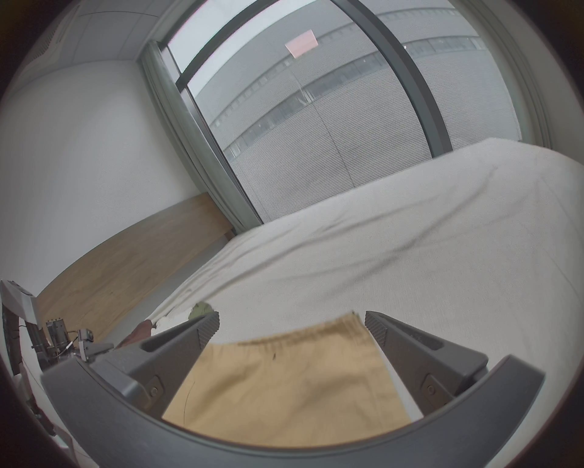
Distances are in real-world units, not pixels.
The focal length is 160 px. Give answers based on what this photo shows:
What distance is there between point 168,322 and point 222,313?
186mm

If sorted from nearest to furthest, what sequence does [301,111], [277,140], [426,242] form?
1. [426,242]
2. [301,111]
3. [277,140]

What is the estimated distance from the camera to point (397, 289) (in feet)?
0.62

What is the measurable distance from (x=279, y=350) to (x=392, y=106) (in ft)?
3.84

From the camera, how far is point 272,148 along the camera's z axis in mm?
1006

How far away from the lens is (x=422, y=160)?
71.5 centimetres

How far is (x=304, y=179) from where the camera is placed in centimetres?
102.4

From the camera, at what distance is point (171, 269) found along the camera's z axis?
815mm

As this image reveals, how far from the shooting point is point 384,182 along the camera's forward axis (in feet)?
2.10

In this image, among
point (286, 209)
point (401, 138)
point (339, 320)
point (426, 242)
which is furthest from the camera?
point (286, 209)

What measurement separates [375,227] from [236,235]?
1.21 metres

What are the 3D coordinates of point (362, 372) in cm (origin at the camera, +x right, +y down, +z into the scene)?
(7.3, 14.3, 12.3)

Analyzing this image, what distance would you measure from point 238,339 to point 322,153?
100.6cm

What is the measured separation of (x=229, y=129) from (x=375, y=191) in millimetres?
1136

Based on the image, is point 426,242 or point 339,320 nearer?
point 339,320

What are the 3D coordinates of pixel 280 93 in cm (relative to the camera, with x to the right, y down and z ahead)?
(-6.9, -91.5, 81.4)

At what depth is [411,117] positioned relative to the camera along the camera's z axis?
0.64 m

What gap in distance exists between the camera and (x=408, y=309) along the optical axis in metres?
0.15

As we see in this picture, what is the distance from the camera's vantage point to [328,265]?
0.33 metres

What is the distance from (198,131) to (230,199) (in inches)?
23.57

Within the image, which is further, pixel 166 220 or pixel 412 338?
pixel 166 220

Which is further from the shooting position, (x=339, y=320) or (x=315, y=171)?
(x=315, y=171)

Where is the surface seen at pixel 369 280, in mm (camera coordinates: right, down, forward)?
(125, 73, 232)
